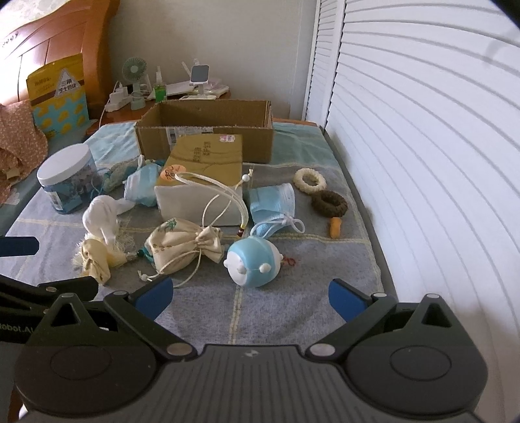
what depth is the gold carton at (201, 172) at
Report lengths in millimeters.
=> Maybe 257 millimeters.
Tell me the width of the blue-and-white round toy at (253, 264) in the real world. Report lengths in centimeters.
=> Close to 4.7 centimeters.
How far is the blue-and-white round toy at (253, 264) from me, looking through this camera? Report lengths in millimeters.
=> Close to 200 millimeters.
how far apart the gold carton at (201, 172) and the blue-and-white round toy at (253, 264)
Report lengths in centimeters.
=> roughly 11.9 centimeters
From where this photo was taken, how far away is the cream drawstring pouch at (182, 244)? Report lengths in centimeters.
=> The cream drawstring pouch at (182, 244) sits about 22.2 centimeters away.
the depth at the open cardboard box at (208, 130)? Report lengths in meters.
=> Maybe 0.344 meters.
